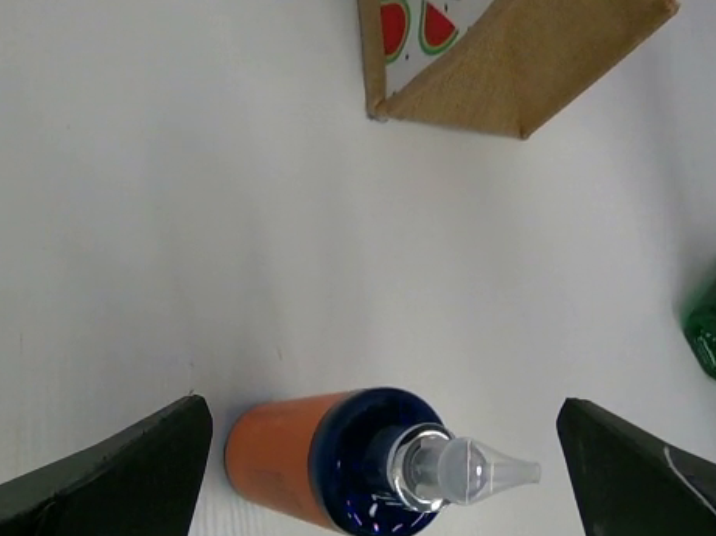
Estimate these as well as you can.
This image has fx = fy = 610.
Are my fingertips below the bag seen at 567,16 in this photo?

Yes.

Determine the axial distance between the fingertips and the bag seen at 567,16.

Around 10.9 in to go.

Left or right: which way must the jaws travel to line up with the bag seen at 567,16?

Right, judging by the image.

